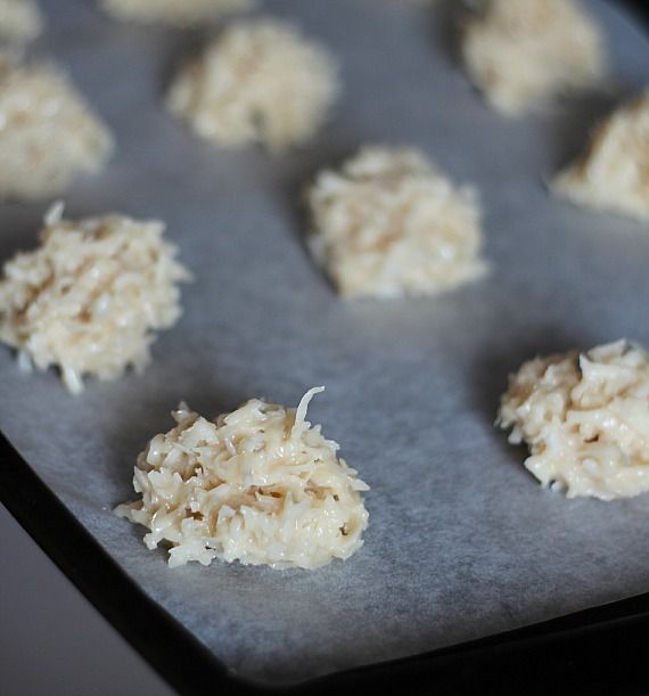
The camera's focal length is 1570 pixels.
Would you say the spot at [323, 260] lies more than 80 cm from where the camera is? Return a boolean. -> False
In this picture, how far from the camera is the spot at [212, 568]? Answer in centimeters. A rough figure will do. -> 30
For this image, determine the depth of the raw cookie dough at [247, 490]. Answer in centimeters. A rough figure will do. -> 31
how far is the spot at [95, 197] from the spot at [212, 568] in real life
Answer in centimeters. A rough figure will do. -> 14
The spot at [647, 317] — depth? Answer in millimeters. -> 382
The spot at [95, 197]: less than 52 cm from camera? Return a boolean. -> True
